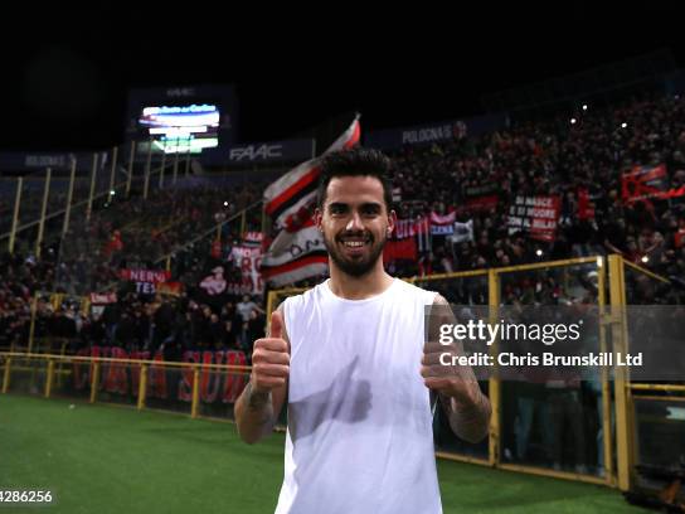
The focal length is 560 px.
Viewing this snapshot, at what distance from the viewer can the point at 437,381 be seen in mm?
1766

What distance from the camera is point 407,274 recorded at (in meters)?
12.7

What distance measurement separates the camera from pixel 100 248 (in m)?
24.0

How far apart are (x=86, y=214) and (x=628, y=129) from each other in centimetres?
2615

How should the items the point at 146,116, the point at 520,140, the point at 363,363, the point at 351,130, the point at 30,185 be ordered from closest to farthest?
the point at 363,363 < the point at 351,130 < the point at 520,140 < the point at 30,185 < the point at 146,116

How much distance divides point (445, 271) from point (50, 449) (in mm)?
8673

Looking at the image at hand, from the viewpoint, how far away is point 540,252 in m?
11.4

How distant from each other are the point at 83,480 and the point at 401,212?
1340 cm

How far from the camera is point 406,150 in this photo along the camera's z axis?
119 feet

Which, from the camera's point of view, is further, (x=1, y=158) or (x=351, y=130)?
(x=1, y=158)

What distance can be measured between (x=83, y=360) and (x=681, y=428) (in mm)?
14460

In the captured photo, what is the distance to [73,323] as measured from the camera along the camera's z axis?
18.0m

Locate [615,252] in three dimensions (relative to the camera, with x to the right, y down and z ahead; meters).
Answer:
(4.97, -0.08, 10.03)

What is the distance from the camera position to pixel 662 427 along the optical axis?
6.69 metres

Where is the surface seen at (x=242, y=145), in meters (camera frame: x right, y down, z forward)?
(-8.35, -9.31, 46.70)

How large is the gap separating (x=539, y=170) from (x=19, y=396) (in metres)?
17.4

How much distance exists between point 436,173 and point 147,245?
542 inches

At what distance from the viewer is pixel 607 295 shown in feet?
24.4

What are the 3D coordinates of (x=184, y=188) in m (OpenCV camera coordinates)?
(-11.31, -4.92, 40.14)

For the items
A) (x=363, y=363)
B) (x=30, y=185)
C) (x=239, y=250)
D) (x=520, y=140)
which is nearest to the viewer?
(x=363, y=363)

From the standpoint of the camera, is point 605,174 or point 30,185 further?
point 30,185

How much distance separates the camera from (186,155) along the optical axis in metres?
45.3

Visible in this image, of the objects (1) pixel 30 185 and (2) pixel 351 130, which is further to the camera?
(1) pixel 30 185
